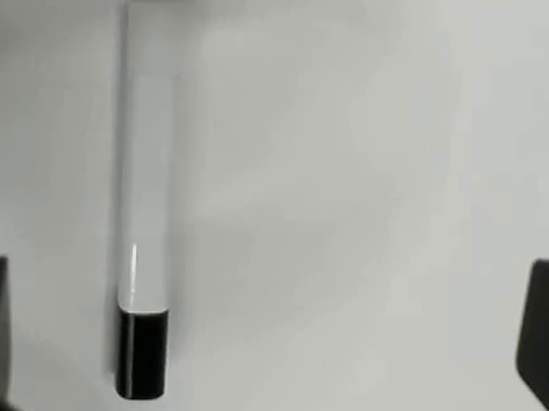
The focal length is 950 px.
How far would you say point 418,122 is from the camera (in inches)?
13.29

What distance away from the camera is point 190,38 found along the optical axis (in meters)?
0.306

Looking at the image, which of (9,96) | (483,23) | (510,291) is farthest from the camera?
(510,291)

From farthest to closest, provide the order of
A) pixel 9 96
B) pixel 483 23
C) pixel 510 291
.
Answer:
pixel 510 291
pixel 483 23
pixel 9 96

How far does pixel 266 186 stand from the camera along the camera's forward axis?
33.2 centimetres

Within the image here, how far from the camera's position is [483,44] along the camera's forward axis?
33.3 centimetres

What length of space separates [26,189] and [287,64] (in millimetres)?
96

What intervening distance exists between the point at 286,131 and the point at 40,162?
8.3cm

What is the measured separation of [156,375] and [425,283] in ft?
0.337

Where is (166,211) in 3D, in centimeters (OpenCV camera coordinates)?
(-3.7, 0.2, 32.5)

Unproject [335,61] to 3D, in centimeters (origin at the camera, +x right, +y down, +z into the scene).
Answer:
(1.9, -4.7, 32.2)

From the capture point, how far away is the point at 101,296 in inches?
13.03

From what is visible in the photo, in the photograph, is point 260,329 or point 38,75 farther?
point 260,329

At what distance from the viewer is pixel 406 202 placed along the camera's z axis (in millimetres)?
347

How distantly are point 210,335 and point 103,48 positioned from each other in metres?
0.113

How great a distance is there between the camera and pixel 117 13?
0.297m

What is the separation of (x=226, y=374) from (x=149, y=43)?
5.03 inches

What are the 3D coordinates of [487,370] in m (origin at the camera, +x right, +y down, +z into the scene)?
(0.076, 0.061, 0.377)

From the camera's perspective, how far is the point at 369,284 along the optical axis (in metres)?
0.355

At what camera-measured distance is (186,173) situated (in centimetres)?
32.3

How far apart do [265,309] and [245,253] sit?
0.077ft

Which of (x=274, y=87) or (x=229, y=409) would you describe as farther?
(x=229, y=409)

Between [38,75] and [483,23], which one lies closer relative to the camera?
[38,75]
